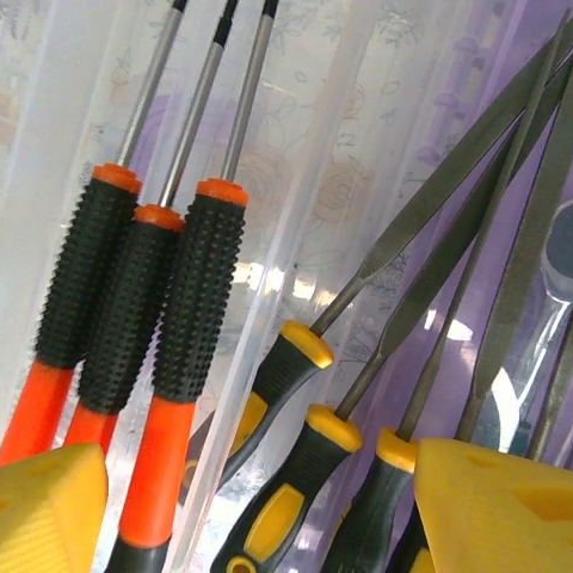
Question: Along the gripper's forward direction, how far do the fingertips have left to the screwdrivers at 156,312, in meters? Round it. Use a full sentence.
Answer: The fingertips would draw even with the screwdrivers at 156,312 after a forward move of 0.02 meters.

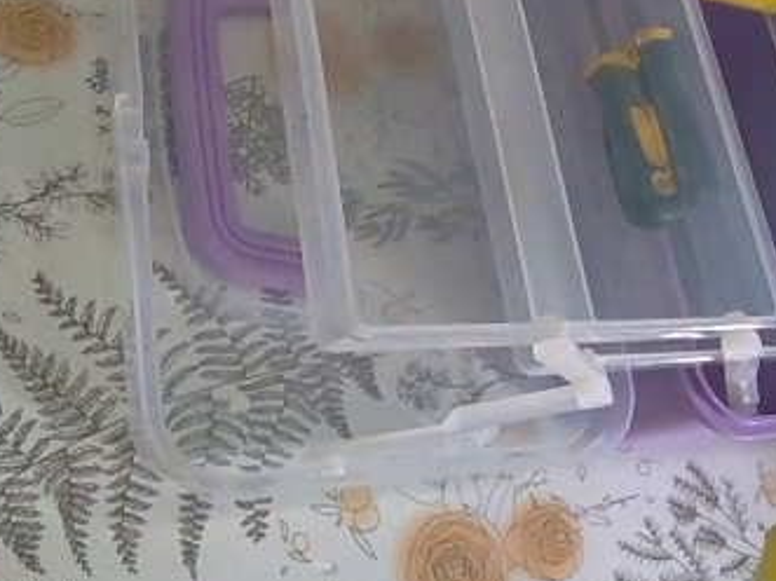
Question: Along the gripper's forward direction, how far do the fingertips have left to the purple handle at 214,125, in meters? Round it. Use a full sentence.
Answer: The fingertips would draw even with the purple handle at 214,125 after a forward move of 0.24 meters.

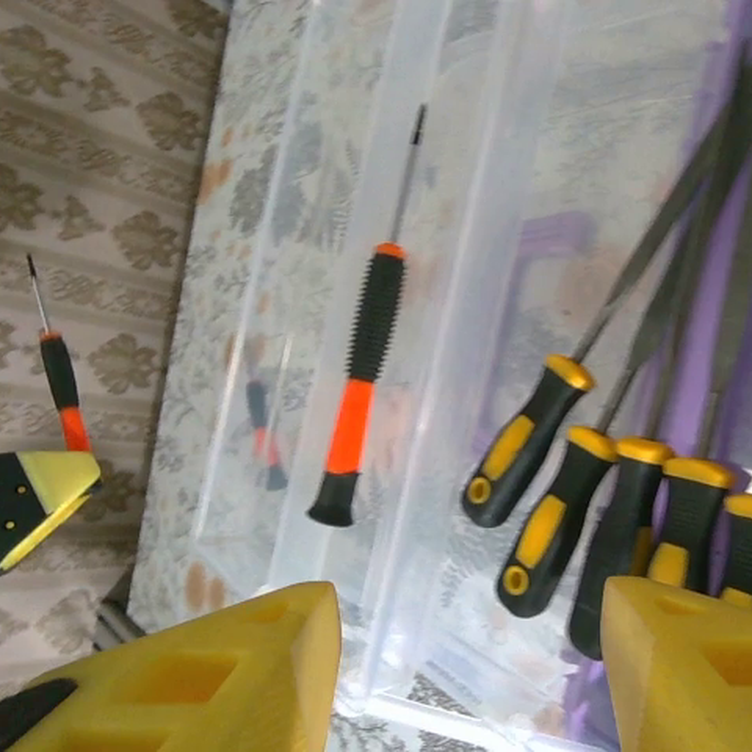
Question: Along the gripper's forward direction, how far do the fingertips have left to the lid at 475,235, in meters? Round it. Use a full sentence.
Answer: The fingertips would draw even with the lid at 475,235 after a forward move of 0.09 meters.

